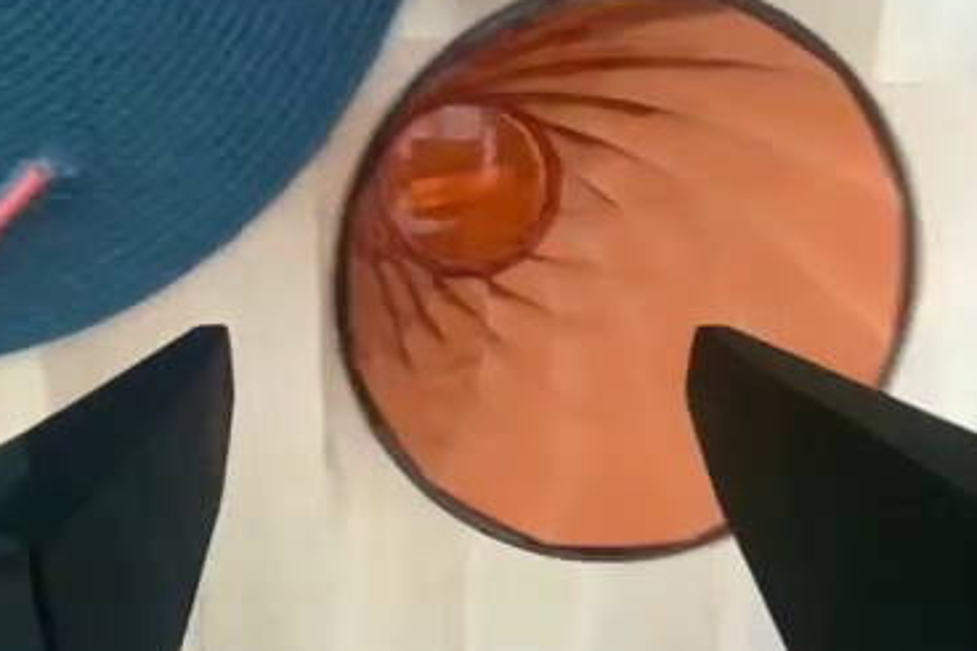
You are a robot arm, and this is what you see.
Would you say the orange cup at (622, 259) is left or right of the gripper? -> right
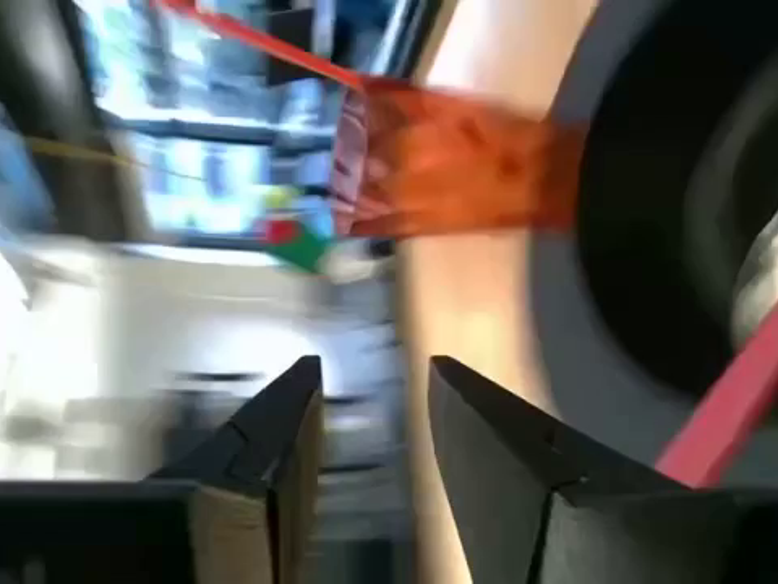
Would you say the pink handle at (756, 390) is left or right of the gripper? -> right
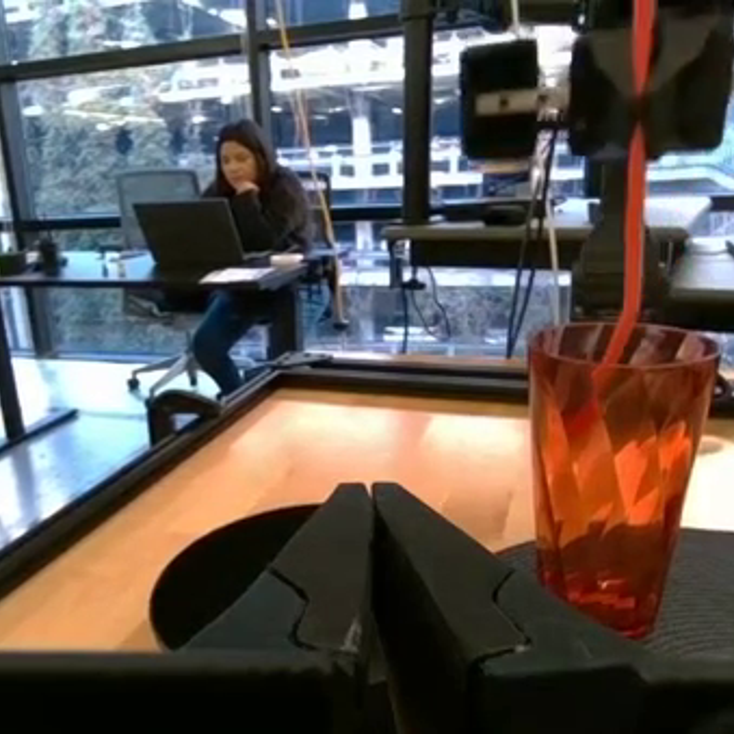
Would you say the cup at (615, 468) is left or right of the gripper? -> right
